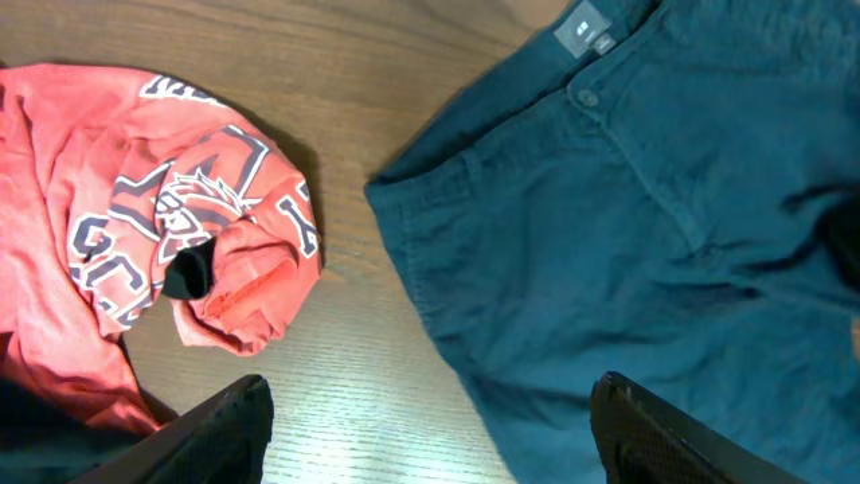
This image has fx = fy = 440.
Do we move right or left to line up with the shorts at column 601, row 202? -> Right
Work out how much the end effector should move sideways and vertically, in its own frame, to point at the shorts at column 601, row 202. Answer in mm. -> Right 139 millimeters and down 57 millimeters
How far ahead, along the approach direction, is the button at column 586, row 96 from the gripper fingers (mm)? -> Approx. 307 millimeters
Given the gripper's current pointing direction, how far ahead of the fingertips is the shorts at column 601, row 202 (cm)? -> Approx. 26.9 centimeters
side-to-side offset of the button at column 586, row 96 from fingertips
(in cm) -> Right 12.7 centimeters
